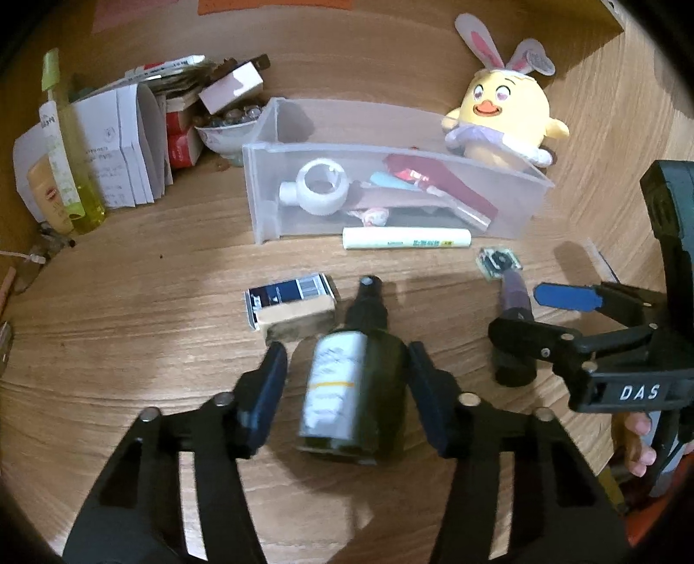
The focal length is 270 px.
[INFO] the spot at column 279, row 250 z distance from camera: 18.8 centimeters
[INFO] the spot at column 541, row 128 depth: 25.1 centimeters
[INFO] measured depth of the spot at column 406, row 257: 19.6 centimeters
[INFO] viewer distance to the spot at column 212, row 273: 16.8 centimeters
